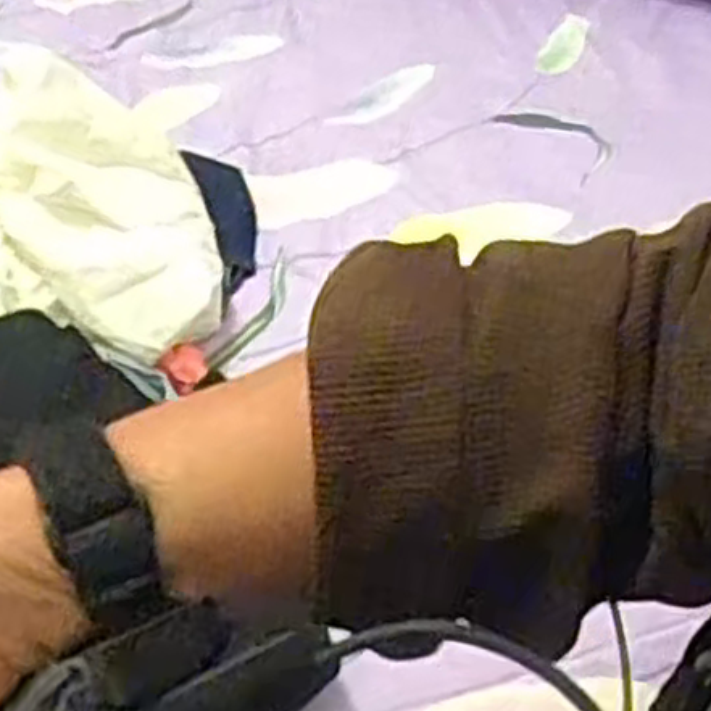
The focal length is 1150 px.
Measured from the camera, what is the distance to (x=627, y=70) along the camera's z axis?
50.42 inches

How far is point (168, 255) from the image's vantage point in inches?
38.07

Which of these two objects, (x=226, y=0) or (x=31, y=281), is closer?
(x=31, y=281)

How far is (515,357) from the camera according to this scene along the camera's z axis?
347mm

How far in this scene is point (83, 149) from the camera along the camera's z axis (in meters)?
0.973

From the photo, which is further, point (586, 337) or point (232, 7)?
point (232, 7)

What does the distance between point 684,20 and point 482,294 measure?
1.117m

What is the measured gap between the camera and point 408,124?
1278 mm

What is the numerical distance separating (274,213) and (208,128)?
230 millimetres

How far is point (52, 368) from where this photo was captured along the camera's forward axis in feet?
2.855

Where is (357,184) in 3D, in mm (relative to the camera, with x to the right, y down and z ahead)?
(2, -181, 1205)

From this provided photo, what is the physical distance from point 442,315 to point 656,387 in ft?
0.234

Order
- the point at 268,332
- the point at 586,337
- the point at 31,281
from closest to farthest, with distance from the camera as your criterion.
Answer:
the point at 586,337 < the point at 31,281 < the point at 268,332

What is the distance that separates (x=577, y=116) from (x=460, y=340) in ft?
3.101

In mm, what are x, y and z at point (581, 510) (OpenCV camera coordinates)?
(65, 44, 333)

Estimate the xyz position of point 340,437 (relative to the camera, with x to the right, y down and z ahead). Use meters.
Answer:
(-0.004, 0.024, 0.353)

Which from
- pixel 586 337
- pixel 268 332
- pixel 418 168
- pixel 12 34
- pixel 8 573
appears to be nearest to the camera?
pixel 8 573

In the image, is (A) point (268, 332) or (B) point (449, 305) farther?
(A) point (268, 332)

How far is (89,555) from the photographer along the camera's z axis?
30.9cm

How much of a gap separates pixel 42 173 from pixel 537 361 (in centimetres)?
68.3

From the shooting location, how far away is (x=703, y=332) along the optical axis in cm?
31.4

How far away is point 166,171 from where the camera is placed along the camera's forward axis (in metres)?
1.045

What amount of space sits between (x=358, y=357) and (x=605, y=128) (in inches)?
37.04
